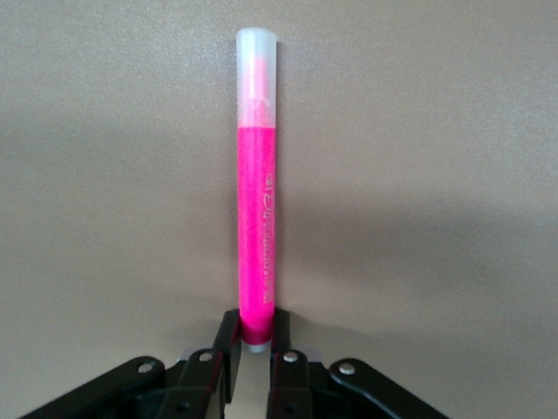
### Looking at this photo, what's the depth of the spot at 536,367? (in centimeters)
15.0 centimeters from the camera.

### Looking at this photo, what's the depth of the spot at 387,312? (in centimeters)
15.1 centimeters from the camera.

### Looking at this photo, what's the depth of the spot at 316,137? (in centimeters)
13.8 centimeters from the camera.

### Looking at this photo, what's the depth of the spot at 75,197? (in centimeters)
15.2 centimeters from the camera.

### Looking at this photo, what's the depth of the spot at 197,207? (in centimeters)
14.8 centimeters from the camera.

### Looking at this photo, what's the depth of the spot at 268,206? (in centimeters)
13.3 centimeters from the camera.

